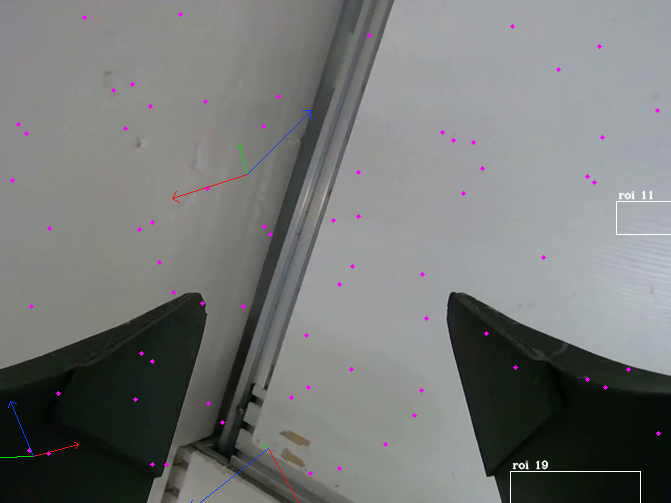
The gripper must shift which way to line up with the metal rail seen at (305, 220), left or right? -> left
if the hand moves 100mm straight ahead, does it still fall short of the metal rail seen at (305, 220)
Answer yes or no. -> yes
